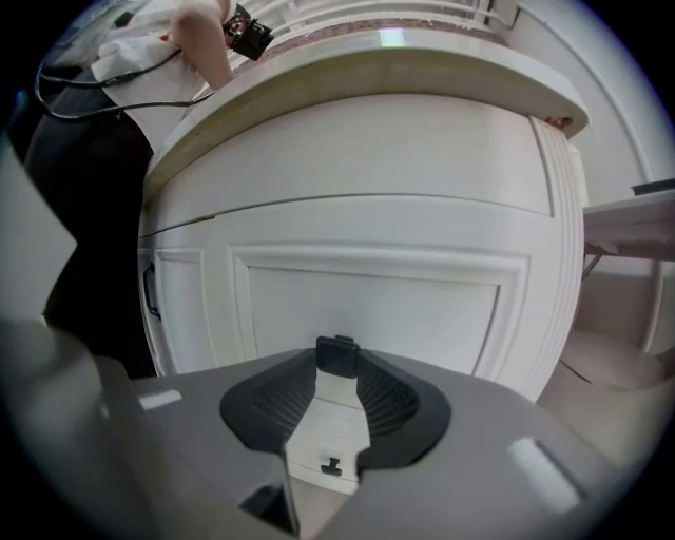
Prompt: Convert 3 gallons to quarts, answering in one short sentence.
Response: Three gallons equal 12 quarts.

Prompt: From this vantage point, how far off is the spot at pixel [431, 223] in cm? Answer in a sentence.
Response: Looking through the camera, the spot at pixel [431, 223] is about 8.2 cm away.

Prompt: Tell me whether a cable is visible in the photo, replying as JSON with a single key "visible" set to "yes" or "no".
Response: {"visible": "yes"}

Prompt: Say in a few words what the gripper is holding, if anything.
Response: nothing

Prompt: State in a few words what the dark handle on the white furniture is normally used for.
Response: pulling it open

Prompt: Is the distance from the camera to the spot at pixel [360, 361] smaller than the distance from the camera to the spot at pixel [216, 211]? Reply YES or NO.
Response: YES

